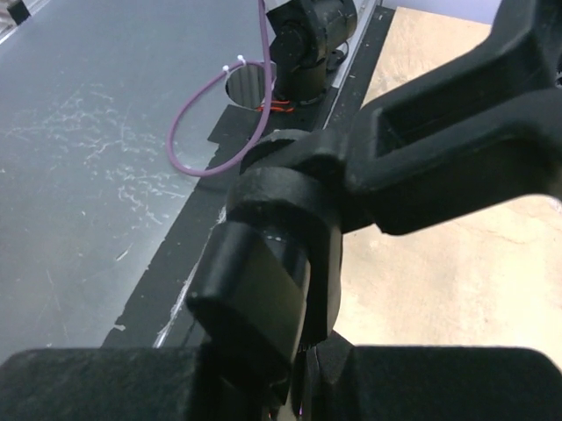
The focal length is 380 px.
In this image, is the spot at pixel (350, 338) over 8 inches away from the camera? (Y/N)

Y

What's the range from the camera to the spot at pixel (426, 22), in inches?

23.9 inches

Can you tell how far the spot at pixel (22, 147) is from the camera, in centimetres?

47.9 centimetres

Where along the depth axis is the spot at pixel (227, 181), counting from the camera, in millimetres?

446 millimetres

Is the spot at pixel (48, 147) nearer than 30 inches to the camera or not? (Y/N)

Y

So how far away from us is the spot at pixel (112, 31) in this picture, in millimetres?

596 millimetres

